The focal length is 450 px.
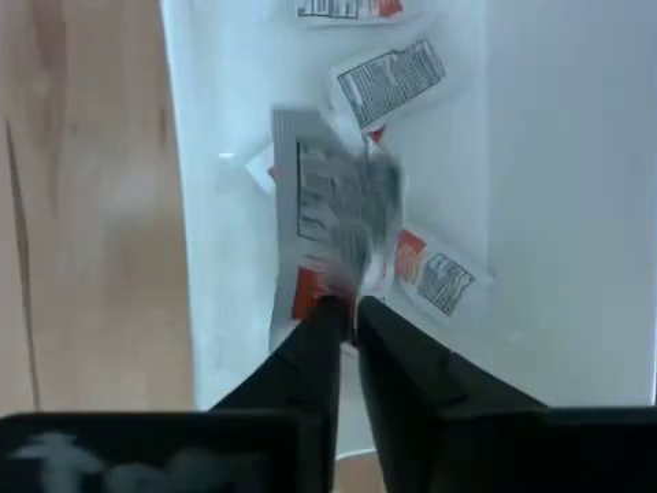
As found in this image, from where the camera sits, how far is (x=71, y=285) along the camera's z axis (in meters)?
0.169

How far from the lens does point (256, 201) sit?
0.176 m

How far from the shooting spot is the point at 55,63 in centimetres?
15.9

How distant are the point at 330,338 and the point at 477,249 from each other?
0.135 metres

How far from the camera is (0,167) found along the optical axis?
159 mm

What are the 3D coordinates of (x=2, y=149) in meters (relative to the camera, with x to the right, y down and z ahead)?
(-0.120, -0.036, 0.158)

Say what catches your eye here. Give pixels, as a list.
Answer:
- blurred packet [331,206]

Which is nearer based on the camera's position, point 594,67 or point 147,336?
point 594,67

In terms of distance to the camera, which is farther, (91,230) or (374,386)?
(91,230)

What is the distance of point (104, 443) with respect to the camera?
0.034 m

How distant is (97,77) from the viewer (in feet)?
0.533

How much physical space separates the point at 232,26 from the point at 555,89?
120 millimetres

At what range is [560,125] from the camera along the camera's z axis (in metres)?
0.156

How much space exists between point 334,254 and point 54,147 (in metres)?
0.123

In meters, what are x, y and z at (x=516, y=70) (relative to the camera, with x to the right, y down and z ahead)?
(0.072, -0.067, 0.170)

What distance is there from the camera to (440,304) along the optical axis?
0.644 feet
